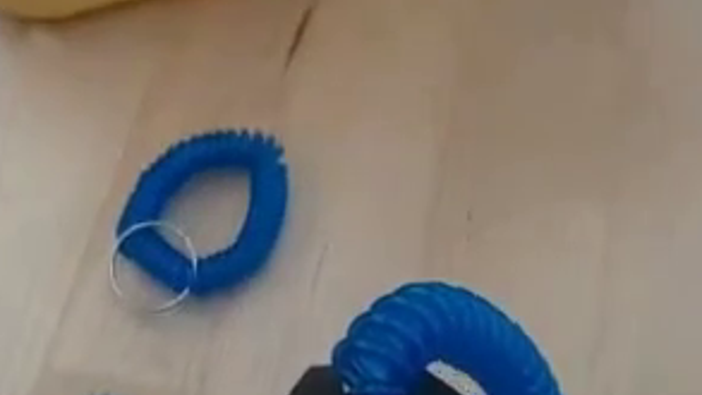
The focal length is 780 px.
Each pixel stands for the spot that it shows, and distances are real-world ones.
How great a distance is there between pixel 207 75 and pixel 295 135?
3.7cm

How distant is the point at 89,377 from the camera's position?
200 mm

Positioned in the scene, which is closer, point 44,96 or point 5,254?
point 5,254

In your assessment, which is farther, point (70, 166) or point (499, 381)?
point (70, 166)

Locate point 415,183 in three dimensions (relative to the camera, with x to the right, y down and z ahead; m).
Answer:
(0.018, -0.004, 0.233)

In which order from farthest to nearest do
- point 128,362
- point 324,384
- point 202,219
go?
point 202,219 → point 128,362 → point 324,384

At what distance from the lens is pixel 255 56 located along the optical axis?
256 millimetres

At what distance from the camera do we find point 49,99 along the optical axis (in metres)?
0.25

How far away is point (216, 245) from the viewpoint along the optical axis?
220 mm

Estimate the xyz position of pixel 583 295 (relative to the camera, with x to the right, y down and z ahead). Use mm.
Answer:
(62, 27, 215)

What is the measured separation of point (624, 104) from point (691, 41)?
0.03 meters

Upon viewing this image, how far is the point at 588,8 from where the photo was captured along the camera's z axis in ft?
0.88

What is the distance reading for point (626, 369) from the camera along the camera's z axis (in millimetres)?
205

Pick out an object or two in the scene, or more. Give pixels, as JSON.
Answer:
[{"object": "small metal split ring", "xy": [152, 269]}]

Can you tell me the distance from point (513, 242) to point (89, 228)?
0.12 meters

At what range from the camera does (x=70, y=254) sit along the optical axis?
218 millimetres

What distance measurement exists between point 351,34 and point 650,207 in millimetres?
106

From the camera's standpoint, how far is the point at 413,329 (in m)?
0.10
